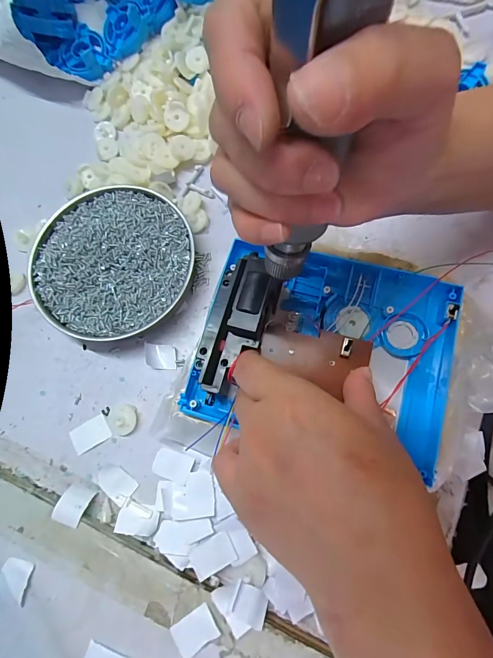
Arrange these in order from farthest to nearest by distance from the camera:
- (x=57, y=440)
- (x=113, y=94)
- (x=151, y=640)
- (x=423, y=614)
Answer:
(x=113, y=94) → (x=57, y=440) → (x=151, y=640) → (x=423, y=614)

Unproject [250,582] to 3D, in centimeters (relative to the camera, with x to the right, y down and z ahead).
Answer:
(0.3, 16.9, 22.9)

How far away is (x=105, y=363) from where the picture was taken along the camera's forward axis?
28.5 centimetres

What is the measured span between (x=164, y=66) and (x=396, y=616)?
439 millimetres

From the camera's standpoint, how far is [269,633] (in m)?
0.217

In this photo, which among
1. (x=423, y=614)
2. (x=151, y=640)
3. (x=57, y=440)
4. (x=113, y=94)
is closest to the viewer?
(x=423, y=614)

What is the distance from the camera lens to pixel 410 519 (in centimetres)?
13.1

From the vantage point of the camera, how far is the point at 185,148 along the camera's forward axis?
314 millimetres

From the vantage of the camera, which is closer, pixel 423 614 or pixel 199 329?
pixel 423 614

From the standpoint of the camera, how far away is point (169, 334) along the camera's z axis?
28.7 centimetres

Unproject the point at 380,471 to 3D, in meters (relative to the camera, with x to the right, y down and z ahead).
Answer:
(0.054, 0.057, 0.138)

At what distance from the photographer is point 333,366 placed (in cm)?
23.0

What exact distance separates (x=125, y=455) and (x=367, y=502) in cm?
19.5

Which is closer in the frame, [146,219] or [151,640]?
[151,640]

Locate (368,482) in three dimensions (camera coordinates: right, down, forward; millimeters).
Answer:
(48, 60, 135)

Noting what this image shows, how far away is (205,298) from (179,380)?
0.258 ft

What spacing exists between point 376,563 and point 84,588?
209 mm

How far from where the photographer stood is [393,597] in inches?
4.72

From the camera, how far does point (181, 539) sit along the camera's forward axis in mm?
240

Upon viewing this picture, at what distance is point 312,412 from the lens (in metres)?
0.154

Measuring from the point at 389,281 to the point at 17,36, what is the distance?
1.238 ft

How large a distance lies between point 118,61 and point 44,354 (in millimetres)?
298

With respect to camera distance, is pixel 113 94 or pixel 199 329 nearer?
pixel 199 329
